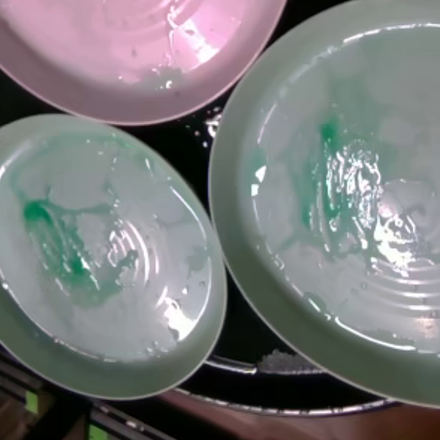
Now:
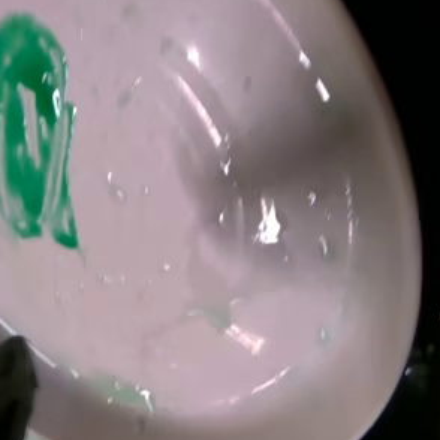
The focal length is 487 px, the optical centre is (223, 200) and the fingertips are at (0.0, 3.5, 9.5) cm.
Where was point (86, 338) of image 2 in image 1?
[127, 45]
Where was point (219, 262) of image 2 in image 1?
out of view
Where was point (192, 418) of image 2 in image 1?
[209, 62]
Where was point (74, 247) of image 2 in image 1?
out of view
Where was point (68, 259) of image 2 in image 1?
out of view
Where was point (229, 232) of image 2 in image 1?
out of view
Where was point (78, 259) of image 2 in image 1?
out of view
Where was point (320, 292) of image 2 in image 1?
out of view
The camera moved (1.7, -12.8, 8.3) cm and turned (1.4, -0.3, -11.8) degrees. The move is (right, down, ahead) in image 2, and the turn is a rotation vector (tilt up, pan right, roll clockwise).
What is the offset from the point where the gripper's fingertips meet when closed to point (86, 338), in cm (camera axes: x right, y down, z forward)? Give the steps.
In image 1: (127, 45)
Lens distortion: small
Corrected for the turn = (127, 45) rotated by (-1.4, 0.3, 11.8) degrees = (163, 42)
Disparity in y = 42 - 338 = -296 px
Pixels from centre = 42 - 200 = -158 px
Depth = (focal length × move down - pixels from centre × move ahead) / disparity = (487 × (-12.8) - (-158) × 8.3) / (-296) = (-6233.6 - (-1311.4)) / (-296) = -4922.2 / (-296) = 16.6 cm
Right of the camera = (x - centre x) × depth / focal length = (86 - 223) × 16.6 / 487 = -4.7 cm
Down from the camera = (y - centre y) × depth / focal length = (338 - 200) × 16.6 / 487 = 4.7 cm
Offset = (right, down, depth) - fingertips = (-4.7, 4.7, 16.6) - (0.0, 3.5, 9.5) = (-4.7, 1.2, 7.1) cm
Between the fingers? no
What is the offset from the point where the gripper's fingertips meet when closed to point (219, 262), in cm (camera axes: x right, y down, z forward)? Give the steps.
In image 1: out of view, so can't triangulate
Depth ≈ 12.6 cm
Right of the camera = (x - centre x) × depth / focal length = (219 - 223) × 12.6 / 487 = -0.1 cm
Down from the camera = (y - centre y) × depth / focal length = (262 - 200) × 12.6 / 487 = 1.6 cm
Offset = (right, down, depth) - fingertips = (-0.1, 1.6, 12.6) - (0.0, 3.5, 9.5) = (-0.1, -1.9, 3.1) cm
Between the fingers? no
